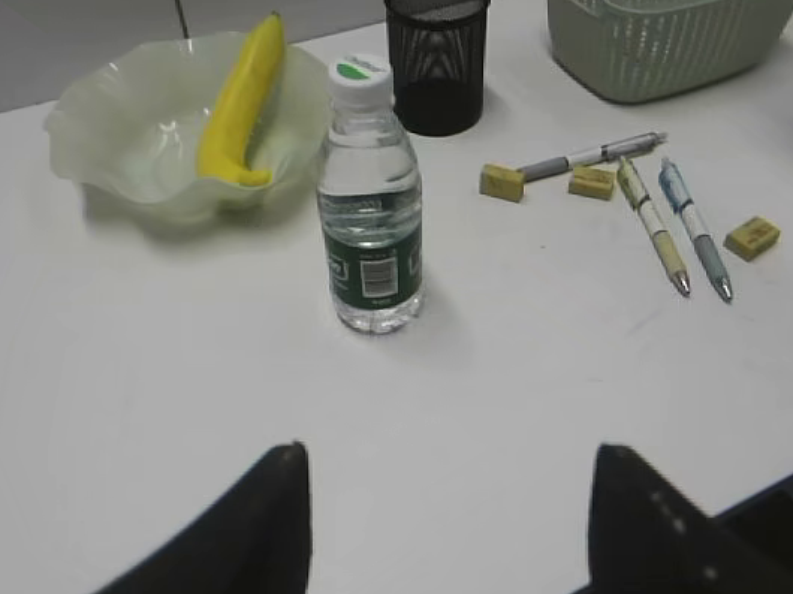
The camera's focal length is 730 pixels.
Input: If we want the tan rectangular eraser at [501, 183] and the bottle at [368, 187] less likely to touch, which way should the tan rectangular eraser be nudged sideways in the picture, left or right?
Output: right
Input: If you tore the picture into two strips with a vertical tear separating the bottle at [368, 187] from the tan rectangular eraser, which strip would the bottle at [368, 187] be on, the right or left strip?
Output: left
